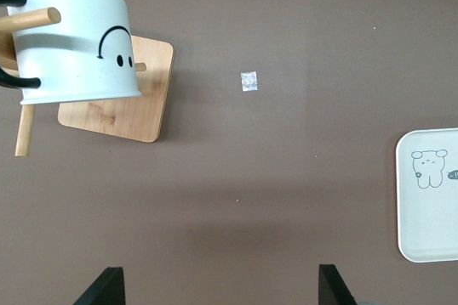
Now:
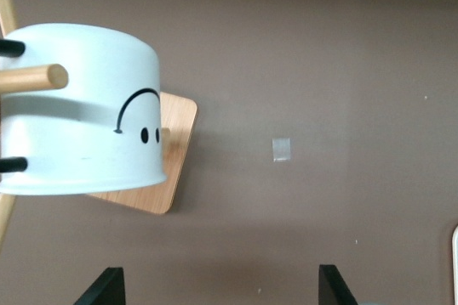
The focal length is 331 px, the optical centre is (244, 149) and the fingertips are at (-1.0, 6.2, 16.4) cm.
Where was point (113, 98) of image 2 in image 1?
[94, 33]
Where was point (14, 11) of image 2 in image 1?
out of view
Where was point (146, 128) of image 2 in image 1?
[120, 55]
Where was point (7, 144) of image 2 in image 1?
[23, 70]
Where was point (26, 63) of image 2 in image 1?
[29, 9]
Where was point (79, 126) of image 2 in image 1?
[72, 53]
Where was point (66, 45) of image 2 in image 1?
out of view
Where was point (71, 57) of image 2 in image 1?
[61, 3]
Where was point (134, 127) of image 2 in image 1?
[112, 54]
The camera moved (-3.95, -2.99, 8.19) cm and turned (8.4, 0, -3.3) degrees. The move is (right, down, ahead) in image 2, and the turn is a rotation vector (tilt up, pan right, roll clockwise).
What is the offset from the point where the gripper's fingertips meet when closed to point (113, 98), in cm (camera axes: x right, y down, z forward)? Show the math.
Match in image 1: (94, 33)
Lens distortion: small, but the parallax is too slight for a reliable depth
Estimated depth ≈ 17.4 cm
Right of the camera = (x − centre x) × depth ÷ focal length = (113 − 244) × 17.4 ÷ 331 = -6.9 cm
Down from the camera = (y − centre y) × depth ÷ focal length = (98 − 149) × 17.4 ÷ 331 = -2.7 cm
Offset = (right, down, depth) − fingertips = (-6.9, -2.7, 17.4) − (-1.0, 6.2, 16.4) = (-5.9, -8.9, 1.0) cm
If I closed now, would that point be between the fingertips? no
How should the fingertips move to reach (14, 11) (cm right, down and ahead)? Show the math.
Match in image 1: out of view, so can't triangulate
Estimated depth ≈ 21.5 cm
Right of the camera ≈ -15.2 cm
Down from the camera ≈ -9.1 cm
Offset = (right, down, depth) − fingertips = (-15.2, -9.1, 21.5) − (-1.0, 6.2, 16.4) = (-14.2, -15.3, 5.1) cm
If I closed now, would that point be between the fingertips? no
